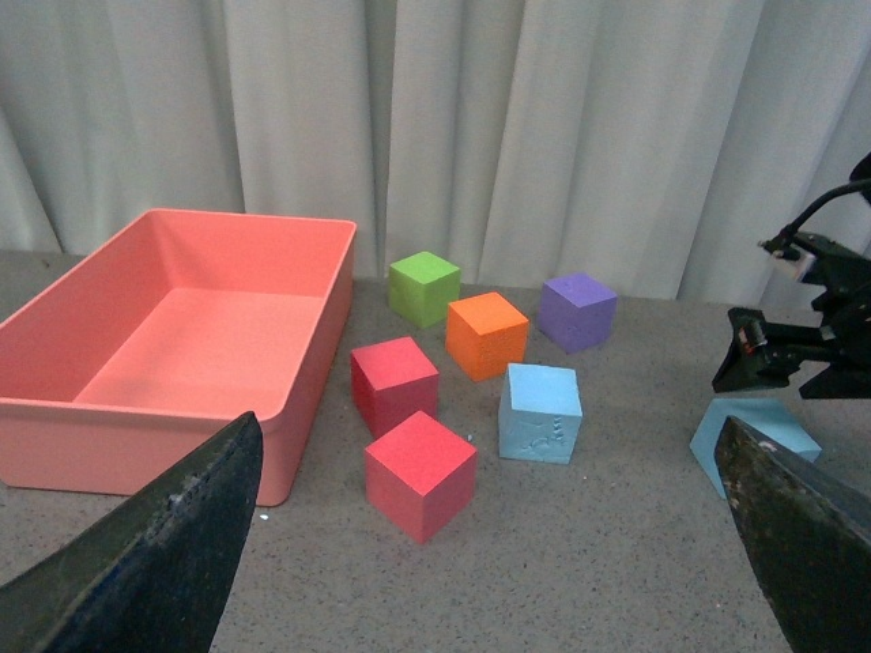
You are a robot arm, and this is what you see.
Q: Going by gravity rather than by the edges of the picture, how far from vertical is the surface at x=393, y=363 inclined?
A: approx. 89 degrees
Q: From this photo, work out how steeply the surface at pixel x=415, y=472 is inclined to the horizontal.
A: approx. 1 degree
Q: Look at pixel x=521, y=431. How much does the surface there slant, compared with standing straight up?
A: approx. 1 degree
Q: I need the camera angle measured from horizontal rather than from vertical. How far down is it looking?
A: approx. 33 degrees
